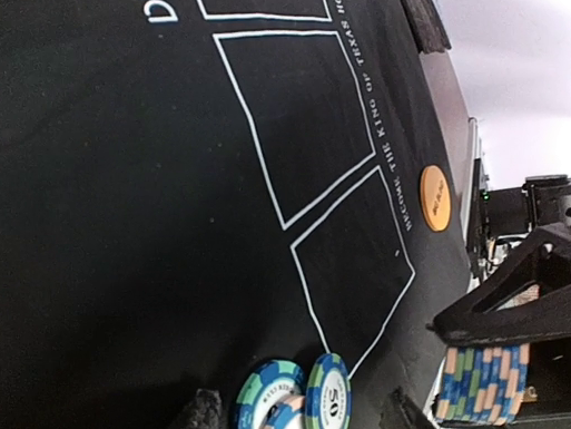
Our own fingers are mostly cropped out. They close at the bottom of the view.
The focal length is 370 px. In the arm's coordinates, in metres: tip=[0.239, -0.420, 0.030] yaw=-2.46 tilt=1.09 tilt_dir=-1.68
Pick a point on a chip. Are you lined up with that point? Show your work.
Chip: pixel (327, 409)
Going straight down, the gripper lands at: (253, 399)
Error right in the picture ≈ 0.035 m
Error up in the picture ≈ -0.009 m
Picture right, in the arm's axes = (cos(yaw), sin(yaw)) = (cos(-2.46), sin(-2.46)) = (-0.777, -0.630)
Picture up, in the arm's axes = (-sin(yaw), cos(yaw)) = (0.630, -0.777)
Move = error right * picture right + error up * picture up = 0.035 * (-0.777, -0.630) + (-0.009) * (0.630, -0.777) = (-0.033, -0.015) m
New position = tip + move = (0.239, -0.420) + (-0.033, -0.015) = (0.206, -0.435) m
Length of the move = sqrt((-0.033)^2 + (-0.015)^2) = 0.036 m
Lined up (within 0.02 m)? 0.036 >= 0.02, so no
